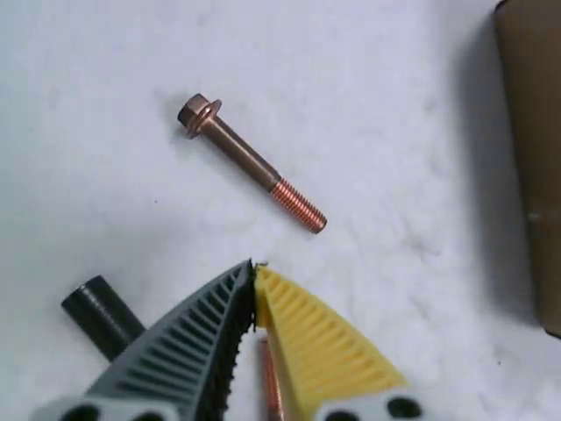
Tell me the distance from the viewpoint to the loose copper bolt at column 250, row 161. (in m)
Approximately 0.164 metres.

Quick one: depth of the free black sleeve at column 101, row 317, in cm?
Around 15.3 centimetres.

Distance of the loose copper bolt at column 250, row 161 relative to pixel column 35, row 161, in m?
About 0.090 metres apart.

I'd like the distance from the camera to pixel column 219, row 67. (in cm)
Approximately 17.2 centimetres.

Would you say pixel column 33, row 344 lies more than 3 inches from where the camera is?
yes

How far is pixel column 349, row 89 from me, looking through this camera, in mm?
About 176 millimetres from the camera.

